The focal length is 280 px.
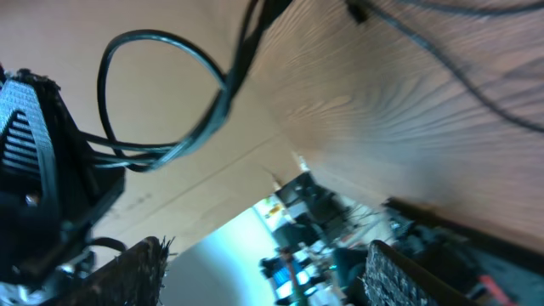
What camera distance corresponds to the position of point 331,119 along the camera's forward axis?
0.51 meters

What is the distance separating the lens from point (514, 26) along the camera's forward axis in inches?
7.03

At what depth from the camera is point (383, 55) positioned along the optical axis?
29.6 cm

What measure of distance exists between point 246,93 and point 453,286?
2.270 ft

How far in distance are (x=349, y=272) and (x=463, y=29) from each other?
1.95 metres

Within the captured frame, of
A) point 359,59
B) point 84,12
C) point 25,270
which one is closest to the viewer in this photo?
point 25,270

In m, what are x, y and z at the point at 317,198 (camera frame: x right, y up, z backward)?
(0.645, -0.637, -3.731)

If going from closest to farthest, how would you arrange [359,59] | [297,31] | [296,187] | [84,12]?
[359,59], [297,31], [84,12], [296,187]

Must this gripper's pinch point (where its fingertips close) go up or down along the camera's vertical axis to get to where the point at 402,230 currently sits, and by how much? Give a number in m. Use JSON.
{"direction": "down", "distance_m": 0.088}

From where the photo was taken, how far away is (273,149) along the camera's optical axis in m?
0.88

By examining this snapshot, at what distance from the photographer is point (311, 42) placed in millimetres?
409

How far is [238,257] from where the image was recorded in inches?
155.16

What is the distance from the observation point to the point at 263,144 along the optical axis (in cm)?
87.0

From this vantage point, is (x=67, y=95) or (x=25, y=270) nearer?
(x=25, y=270)

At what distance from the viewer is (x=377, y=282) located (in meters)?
0.09

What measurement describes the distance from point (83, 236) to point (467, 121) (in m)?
0.32

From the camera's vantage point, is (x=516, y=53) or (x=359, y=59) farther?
(x=359, y=59)

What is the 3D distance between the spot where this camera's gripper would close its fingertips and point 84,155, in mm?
132

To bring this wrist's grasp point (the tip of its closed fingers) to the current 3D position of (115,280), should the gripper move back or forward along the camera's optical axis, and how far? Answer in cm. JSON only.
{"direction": "back", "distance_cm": 3.0}

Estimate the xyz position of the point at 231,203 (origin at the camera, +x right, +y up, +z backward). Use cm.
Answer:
(-11.8, -16.2, -85.8)

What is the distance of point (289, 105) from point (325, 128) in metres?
0.15

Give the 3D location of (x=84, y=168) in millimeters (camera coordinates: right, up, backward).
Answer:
(-111, -10, -164)

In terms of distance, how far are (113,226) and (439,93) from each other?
850mm

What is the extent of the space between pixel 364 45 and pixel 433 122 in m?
0.12

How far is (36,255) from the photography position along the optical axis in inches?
6.03

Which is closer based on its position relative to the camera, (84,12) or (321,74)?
(321,74)

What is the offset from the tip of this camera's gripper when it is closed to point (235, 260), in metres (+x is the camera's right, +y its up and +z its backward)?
(-0.496, -1.526, -3.839)
